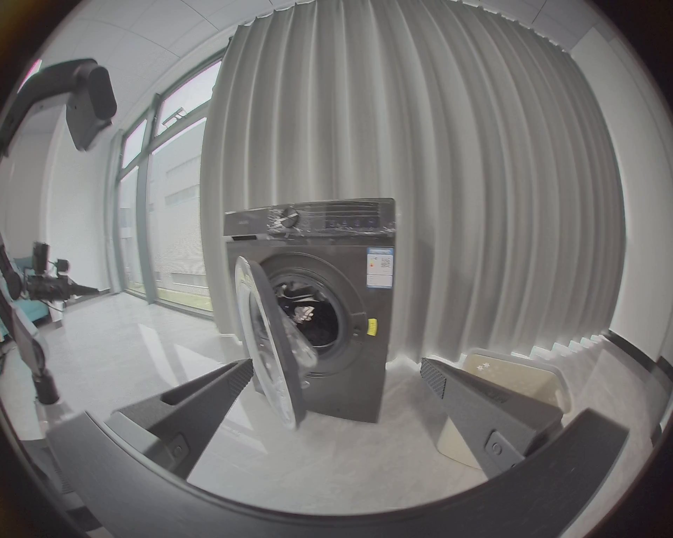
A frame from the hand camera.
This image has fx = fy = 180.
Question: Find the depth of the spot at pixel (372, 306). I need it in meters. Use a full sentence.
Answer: The camera's distance to the spot at pixel (372, 306) comes out to 0.501 m.

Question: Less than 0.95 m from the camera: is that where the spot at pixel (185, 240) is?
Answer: no

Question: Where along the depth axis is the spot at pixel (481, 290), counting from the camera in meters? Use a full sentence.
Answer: The spot at pixel (481, 290) is at a depth of 0.802 m.

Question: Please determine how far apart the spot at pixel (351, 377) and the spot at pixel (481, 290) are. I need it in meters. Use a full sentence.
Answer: A straight line from the spot at pixel (351, 377) to the spot at pixel (481, 290) would be 0.792 m long.

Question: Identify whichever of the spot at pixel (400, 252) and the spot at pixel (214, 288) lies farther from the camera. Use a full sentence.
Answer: Comparing the spot at pixel (214, 288) and the spot at pixel (400, 252), the more distant object is the spot at pixel (214, 288).

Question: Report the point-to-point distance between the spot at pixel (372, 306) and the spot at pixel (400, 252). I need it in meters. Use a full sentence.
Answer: The 3D distance between the spot at pixel (372, 306) and the spot at pixel (400, 252) comes to 0.473 m.

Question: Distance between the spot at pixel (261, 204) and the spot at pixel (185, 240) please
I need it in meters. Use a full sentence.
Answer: A straight line from the spot at pixel (261, 204) to the spot at pixel (185, 240) would be 1.186 m long.

